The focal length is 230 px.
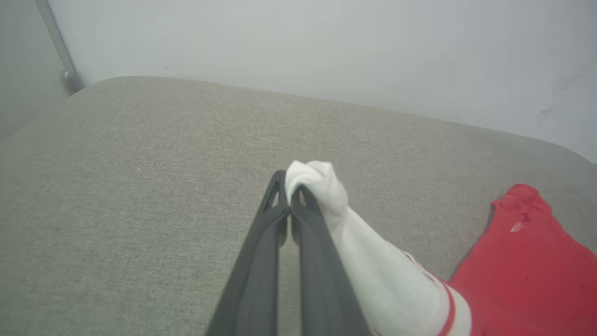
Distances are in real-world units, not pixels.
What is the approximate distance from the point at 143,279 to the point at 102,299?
0.029 m

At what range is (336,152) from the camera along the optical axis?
1.014ft

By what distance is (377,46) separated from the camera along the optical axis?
560 millimetres

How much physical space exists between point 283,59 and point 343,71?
6.33 inches

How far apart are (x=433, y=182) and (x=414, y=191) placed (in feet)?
0.135

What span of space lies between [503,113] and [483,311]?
728mm

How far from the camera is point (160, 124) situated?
0.305 m

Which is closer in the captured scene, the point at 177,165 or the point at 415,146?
the point at 177,165

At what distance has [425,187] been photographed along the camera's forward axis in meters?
0.285

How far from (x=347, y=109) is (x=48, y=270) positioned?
438 mm

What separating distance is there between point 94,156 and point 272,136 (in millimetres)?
206

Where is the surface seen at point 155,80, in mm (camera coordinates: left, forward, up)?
(265, 424, 152)

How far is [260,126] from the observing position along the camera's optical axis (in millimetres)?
332

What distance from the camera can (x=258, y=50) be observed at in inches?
22.65

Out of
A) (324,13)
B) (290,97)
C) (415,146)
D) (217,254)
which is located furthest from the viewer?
(324,13)

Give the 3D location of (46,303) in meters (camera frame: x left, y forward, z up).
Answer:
(0.177, 0.148, -0.101)

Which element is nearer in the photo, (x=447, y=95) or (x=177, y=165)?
(x=177, y=165)

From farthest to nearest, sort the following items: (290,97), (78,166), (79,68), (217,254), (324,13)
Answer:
(79,68) → (324,13) → (290,97) → (78,166) → (217,254)

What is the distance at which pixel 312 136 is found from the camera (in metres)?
0.330

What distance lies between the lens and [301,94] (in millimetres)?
646

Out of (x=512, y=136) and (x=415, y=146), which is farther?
(x=512, y=136)

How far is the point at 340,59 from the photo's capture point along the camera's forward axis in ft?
1.908

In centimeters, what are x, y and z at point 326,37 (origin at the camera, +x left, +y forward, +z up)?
(-7.3, 54.9, 29.9)
